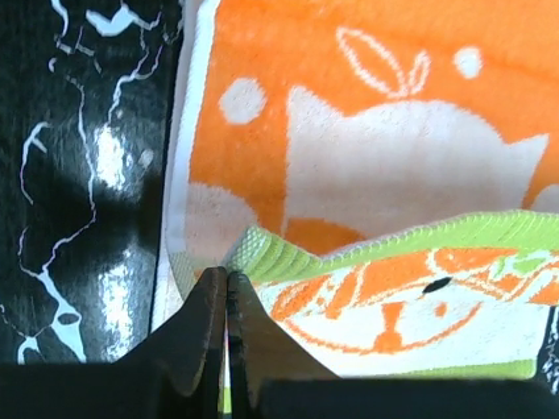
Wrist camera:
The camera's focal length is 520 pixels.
depth reading for point [496, 301]:
29 cm
point [3, 218] camera range:
17 cm
point [235, 175]/point [487, 189] farther from lens:
point [487, 189]
measured depth of point [17, 281]:
17 cm
point [219, 108] distance from lens:
19 cm
point [112, 53] range from camera:
17 cm
